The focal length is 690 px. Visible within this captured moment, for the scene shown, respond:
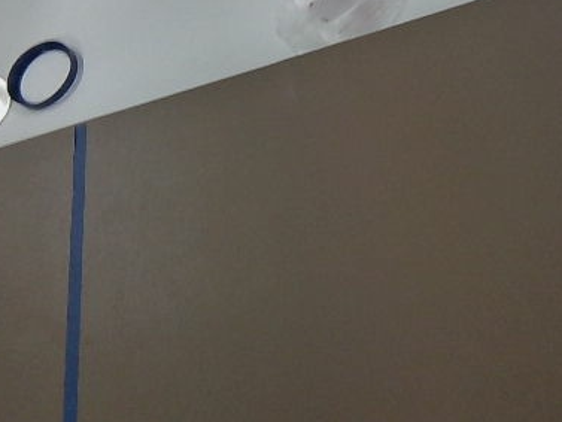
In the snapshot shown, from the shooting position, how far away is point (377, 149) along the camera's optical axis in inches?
16.69

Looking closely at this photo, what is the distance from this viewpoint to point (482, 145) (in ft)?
1.300

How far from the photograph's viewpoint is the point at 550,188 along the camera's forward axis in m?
0.371

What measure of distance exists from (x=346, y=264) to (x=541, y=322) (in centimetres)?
11.3

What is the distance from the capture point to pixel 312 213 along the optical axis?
42.8 centimetres

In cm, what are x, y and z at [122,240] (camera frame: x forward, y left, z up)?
(48.0, 10.6, -2.0)

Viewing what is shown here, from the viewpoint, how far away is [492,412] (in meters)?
0.348

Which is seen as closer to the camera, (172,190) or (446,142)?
(446,142)

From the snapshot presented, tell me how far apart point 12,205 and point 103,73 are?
0.642ft

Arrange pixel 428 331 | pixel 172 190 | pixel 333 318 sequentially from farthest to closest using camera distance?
pixel 172 190, pixel 333 318, pixel 428 331

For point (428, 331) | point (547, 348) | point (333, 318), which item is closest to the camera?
point (547, 348)

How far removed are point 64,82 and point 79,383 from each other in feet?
1.132

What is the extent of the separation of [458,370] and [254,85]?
0.234m

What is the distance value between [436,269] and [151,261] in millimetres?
189

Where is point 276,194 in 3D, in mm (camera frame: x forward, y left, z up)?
(443, 3, 11)

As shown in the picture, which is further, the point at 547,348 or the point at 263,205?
the point at 263,205

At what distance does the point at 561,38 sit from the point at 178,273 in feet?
0.915

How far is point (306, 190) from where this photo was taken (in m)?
0.435

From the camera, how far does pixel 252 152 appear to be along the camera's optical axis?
46.1cm

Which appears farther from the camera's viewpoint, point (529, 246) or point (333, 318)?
point (333, 318)

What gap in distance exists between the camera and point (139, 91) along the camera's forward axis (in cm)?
65.0

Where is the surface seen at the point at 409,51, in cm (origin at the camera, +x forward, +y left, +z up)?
(43.8, -8.3, 10.3)

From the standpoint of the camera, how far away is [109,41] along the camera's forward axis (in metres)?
0.689
